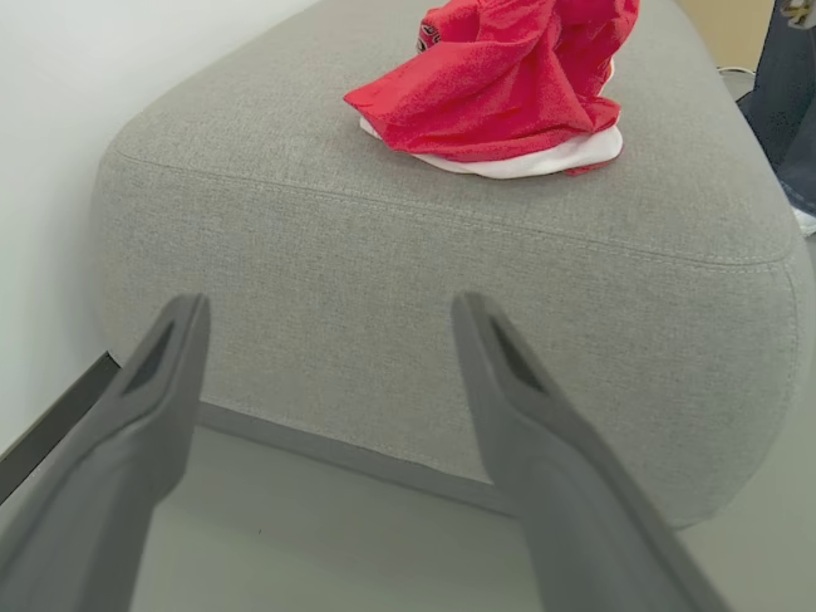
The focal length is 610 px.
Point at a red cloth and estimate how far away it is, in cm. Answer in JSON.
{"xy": [491, 96], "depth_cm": 37.1}
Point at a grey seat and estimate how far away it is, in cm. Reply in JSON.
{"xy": [263, 209], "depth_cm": 42.0}
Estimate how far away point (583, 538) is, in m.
0.07
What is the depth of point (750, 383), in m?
0.37
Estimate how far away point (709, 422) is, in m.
0.38
